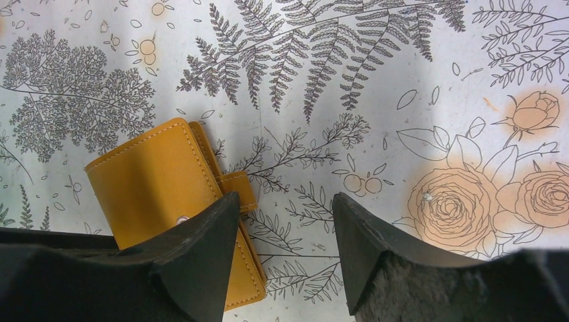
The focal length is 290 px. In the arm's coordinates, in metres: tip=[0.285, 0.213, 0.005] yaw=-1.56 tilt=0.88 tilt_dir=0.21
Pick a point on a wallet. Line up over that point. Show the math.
Wallet: pixel (159, 179)
Spot straight below the gripper: (290, 197)
Error right in the image: about -0.062 m
Error up in the image: about 0.011 m
Image right, in the arm's axes = (cos(yaw), sin(yaw)) = (cos(-1.56), sin(-1.56)) = (0.011, -1.000)
Image up, in the arm's axes = (-sin(yaw), cos(yaw)) = (1.000, 0.011)
Move = error right * image right + error up * image up = -0.062 * (0.011, -1.000) + 0.011 * (1.000, 0.011) = (0.010, 0.062) m
Target = tip + move = (0.285, 0.213) + (0.010, 0.062) = (0.295, 0.275) m
Length of the move = sqrt(0.010^2 + 0.062^2) = 0.063 m
Lined up before the move (within 0.02 m)? 0.063 >= 0.02, so no
